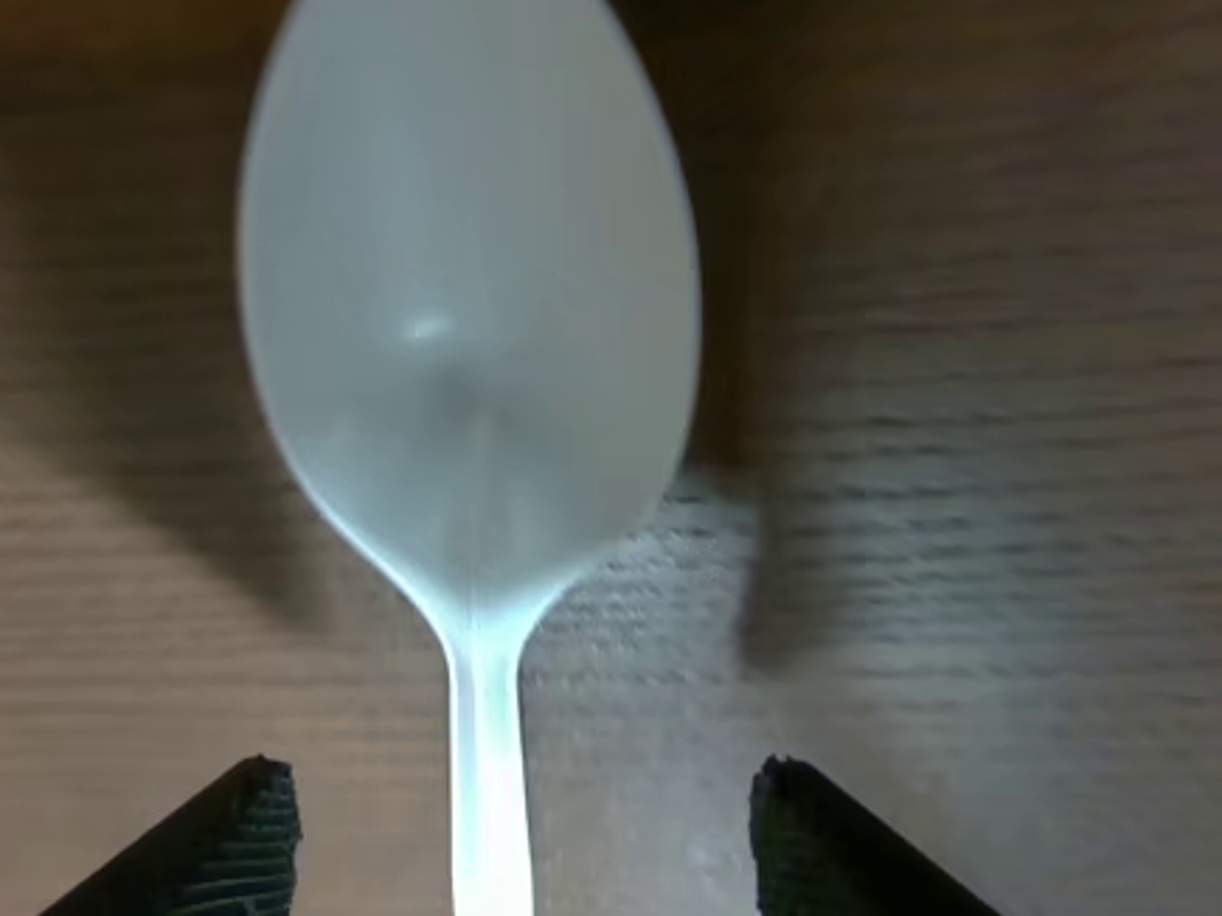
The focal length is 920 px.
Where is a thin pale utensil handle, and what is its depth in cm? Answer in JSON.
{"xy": [490, 821], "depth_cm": 12.6}
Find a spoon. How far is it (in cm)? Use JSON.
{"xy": [470, 271], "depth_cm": 7.6}
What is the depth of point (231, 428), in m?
0.095
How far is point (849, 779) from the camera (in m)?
0.116
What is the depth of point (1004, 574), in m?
0.097
